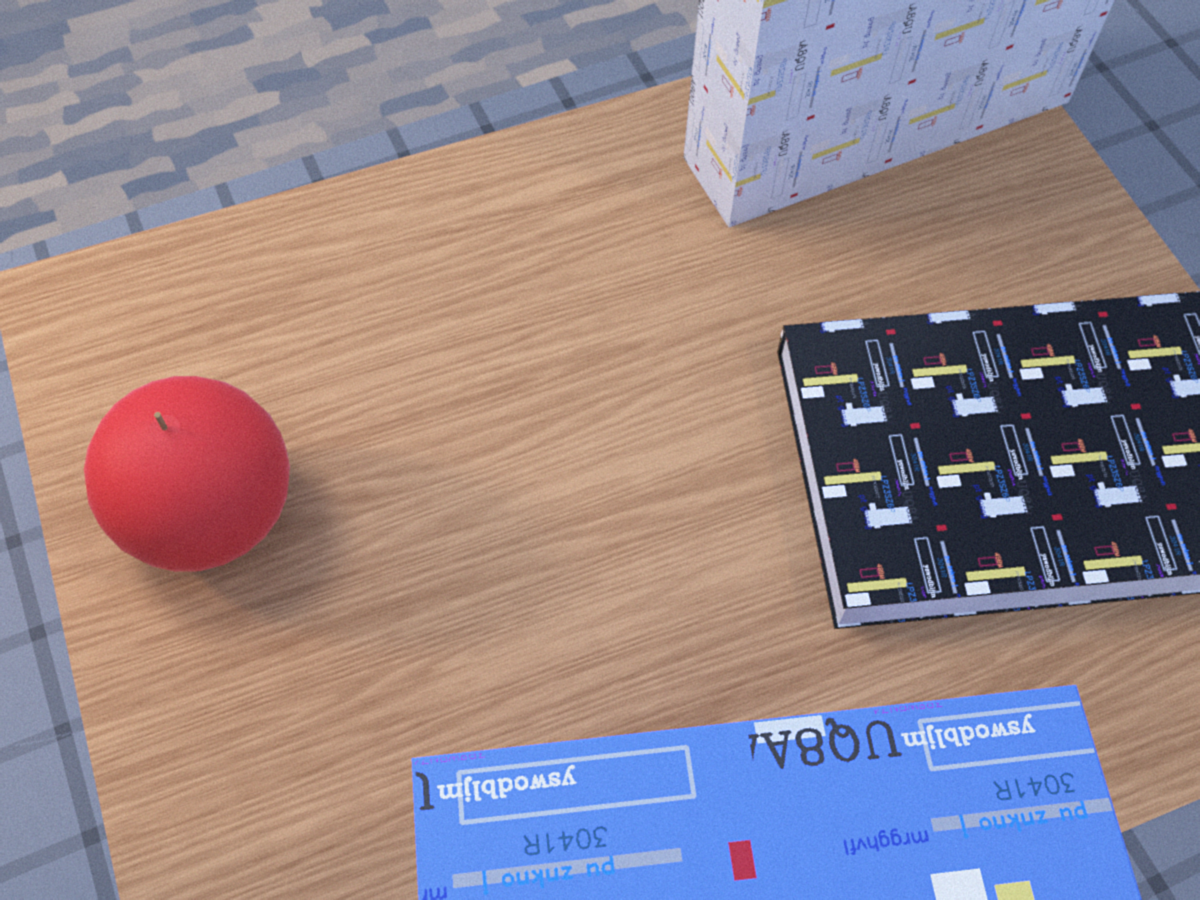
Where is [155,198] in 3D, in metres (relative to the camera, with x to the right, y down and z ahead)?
(-0.530, -0.300, 1.584)

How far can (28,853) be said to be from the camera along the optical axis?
0.520 metres

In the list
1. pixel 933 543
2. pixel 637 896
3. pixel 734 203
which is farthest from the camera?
pixel 734 203

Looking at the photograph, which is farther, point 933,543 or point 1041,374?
point 1041,374

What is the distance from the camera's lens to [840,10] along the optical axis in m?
0.574

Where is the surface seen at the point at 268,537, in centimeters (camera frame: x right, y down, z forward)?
(-14.7, 3.9, 58.8)

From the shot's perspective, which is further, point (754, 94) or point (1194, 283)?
point (1194, 283)

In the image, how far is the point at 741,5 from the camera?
0.568 m

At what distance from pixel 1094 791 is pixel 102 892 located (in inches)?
15.03

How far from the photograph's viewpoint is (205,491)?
524 millimetres

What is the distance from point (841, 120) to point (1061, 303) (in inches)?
5.37

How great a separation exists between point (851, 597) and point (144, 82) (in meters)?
1.413

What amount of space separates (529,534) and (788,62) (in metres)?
0.239

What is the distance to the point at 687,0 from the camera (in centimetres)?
176.0

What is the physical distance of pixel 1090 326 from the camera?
0.621 meters

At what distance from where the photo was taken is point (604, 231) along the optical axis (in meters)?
0.675

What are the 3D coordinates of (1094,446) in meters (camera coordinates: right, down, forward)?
(0.220, -0.002, 0.589)

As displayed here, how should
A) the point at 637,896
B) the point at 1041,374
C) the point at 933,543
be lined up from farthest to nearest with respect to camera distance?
the point at 1041,374
the point at 933,543
the point at 637,896

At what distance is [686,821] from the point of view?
0.300m

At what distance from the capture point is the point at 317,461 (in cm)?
60.7

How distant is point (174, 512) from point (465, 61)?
4.226 feet

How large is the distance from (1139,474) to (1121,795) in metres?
0.139
